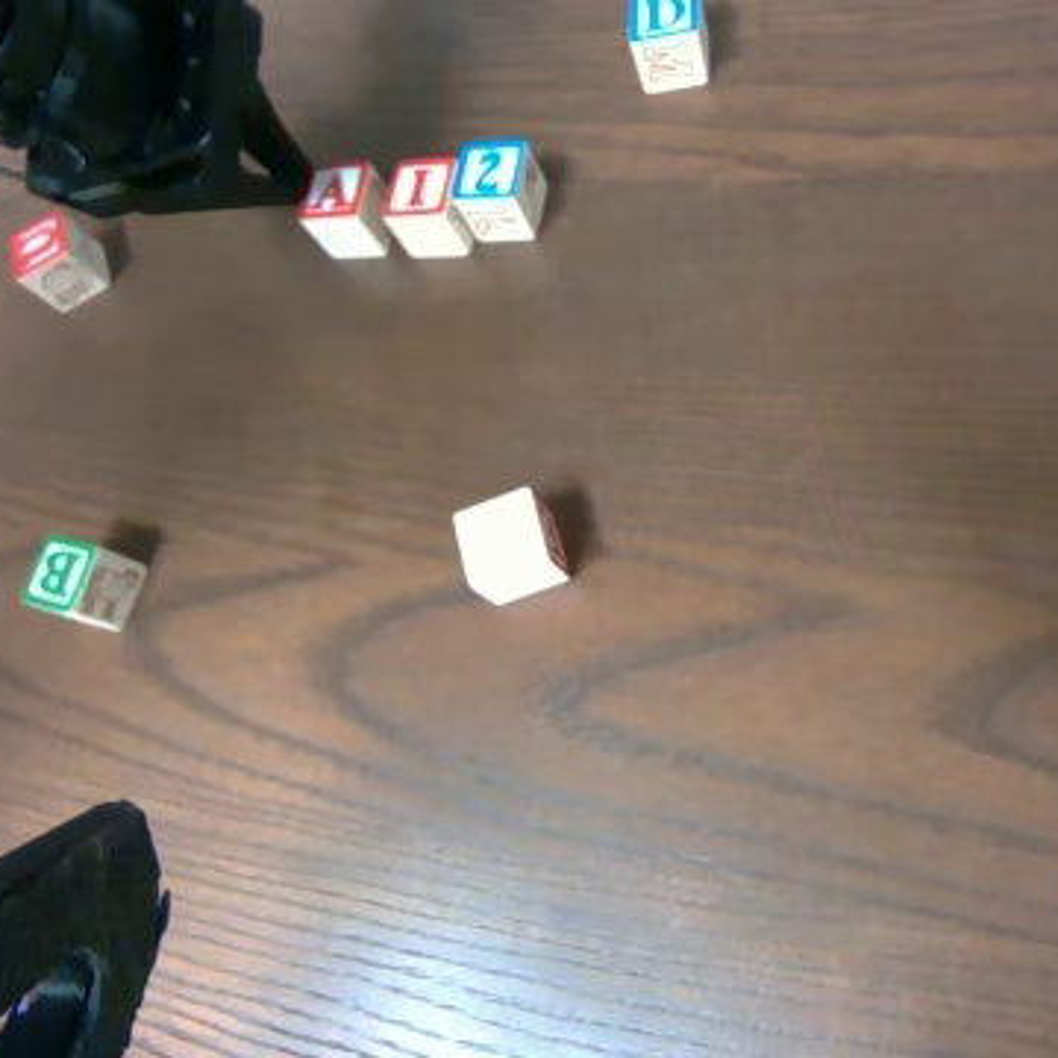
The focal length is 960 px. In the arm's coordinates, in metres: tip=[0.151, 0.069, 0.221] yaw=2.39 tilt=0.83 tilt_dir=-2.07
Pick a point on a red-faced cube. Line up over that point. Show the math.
Red-faced cube: pixel (342, 204)
Going straight down, the gripper lands at: (802, 887)
Offset right in the picture ≈ -0.175 m
Offset up in the picture ≈ 0.278 m
Picture right, in the arm's axes = (cos(yaw), sin(yaw)) = (cos(2.39), sin(2.39)) = (-0.731, 0.683)
Picture up, in the arm's axes = (-sin(yaw), cos(yaw)) = (-0.683, -0.731)
Move = offset right * picture right + offset up * picture up = -0.175 * (-0.731, 0.683) + 0.278 * (-0.683, -0.731) = (-0.062, -0.323) m
Target = tip + move = (0.151, 0.069) + (-0.062, -0.323) = (0.089, -0.254) m
Distance to move = sqrt((-0.062)^2 + (-0.323)^2) = 0.329 m
Lined up to begin with (within 0.02 m)? 0.329 >= 0.02, so no
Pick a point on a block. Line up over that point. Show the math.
Block: pixel (512, 556)
Going straight down, the gripper lands at: (802, 887)
Offset right in the picture ≈ -0.092 m
Offset up in the picture ≈ 0.110 m
Picture right, in the arm's axes = (cos(yaw), sin(yaw)) = (cos(2.39), sin(2.39)) = (-0.731, 0.683)
Picture up, in the arm's axes = (-sin(yaw), cos(yaw)) = (-0.683, -0.731)
Move = offset right * picture right + offset up * picture up = -0.092 * (-0.731, 0.683) + 0.110 * (-0.683, -0.731) = (-0.008, -0.143) m
Target = tip + move = (0.151, 0.069) + (-0.008, -0.143) = (0.143, -0.074) m
Distance to move = sqrt((-0.008)^2 + (-0.143)^2) = 0.143 m
Lined up to begin with (within 0.02 m)? 0.143 >= 0.02, so no
